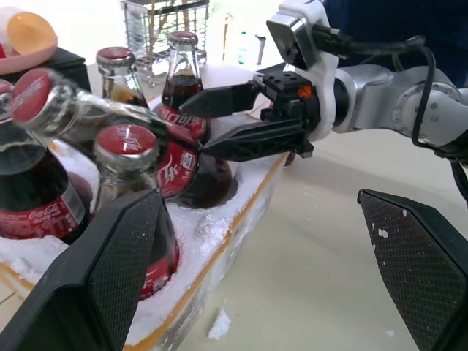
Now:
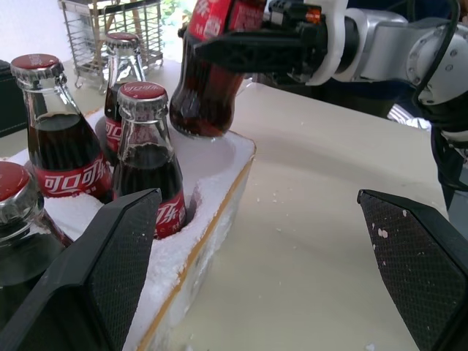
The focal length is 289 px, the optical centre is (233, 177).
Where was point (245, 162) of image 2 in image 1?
hidden
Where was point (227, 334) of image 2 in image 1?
[256, 303]
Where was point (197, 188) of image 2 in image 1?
[240, 168]
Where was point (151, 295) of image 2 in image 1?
[199, 250]
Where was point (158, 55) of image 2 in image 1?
[202, 53]
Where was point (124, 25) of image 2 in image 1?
[176, 25]
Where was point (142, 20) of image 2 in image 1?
[192, 20]
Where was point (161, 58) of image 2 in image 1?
[205, 57]
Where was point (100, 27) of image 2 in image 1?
[155, 26]
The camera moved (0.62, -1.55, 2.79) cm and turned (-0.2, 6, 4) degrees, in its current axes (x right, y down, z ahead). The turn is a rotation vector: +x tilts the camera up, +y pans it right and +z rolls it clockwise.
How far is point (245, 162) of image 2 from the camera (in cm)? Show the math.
In image 1: hidden, so can't triangulate
Depth by eye ≈ 25.9 cm
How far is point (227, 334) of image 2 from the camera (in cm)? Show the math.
In image 1: (256, 303)
Lens distortion: small
Corrected for the turn = (256, 303) rotated by (0.2, -6, -4) degrees = (234, 300)
Parallax in y = 300 - 334 = -34 px
Pixels from centre = 300 - 177 = 123 px
Depth = (focal length · move down - pixels from centre · move ahead) / parallax = (289 · (-1.55) - 123 · 2.79) / (-34) = (-447.95 - 343.17) / (-34) = -791.12 / (-34) = 23.3 cm
